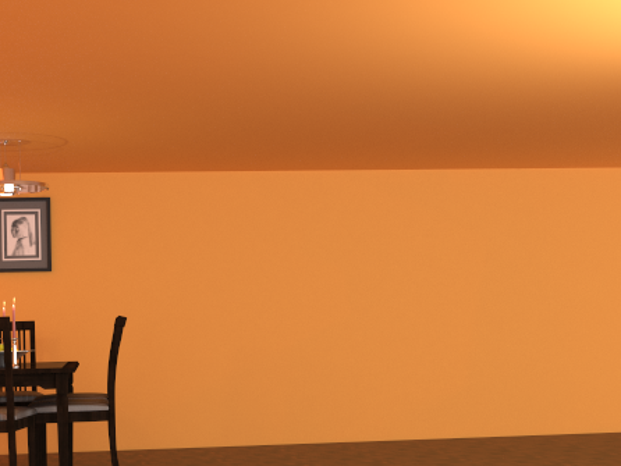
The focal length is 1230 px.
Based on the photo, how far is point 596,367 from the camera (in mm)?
8035

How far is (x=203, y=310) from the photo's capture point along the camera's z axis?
764 centimetres

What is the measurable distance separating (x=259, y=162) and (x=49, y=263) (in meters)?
1.43

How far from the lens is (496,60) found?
4.72 metres

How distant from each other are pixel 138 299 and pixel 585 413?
295 centimetres

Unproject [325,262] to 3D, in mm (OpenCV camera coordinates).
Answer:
(90, 185, 7790)

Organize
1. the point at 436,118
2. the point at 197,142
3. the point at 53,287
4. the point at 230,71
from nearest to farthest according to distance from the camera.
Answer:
the point at 230,71 → the point at 436,118 → the point at 197,142 → the point at 53,287

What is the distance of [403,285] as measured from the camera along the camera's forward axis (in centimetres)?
786

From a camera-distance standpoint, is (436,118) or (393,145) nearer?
(436,118)

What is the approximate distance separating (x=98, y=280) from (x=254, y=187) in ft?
3.72

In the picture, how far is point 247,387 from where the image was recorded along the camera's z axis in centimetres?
764

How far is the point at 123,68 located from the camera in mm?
4633

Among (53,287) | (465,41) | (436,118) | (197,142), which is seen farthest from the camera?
(53,287)

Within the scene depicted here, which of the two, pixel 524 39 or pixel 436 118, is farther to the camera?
pixel 436 118

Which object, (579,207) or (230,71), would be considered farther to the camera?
(579,207)

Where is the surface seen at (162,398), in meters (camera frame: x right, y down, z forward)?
(-0.91, 1.02, 7.55)

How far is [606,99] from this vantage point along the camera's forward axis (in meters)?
5.64

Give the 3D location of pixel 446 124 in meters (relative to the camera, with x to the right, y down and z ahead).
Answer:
(0.67, -0.54, 6.19)

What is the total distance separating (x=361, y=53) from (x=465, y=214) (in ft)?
11.8

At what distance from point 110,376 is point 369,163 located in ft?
8.64

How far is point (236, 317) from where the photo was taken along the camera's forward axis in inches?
302

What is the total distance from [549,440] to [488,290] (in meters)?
1.03

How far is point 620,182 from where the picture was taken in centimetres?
816
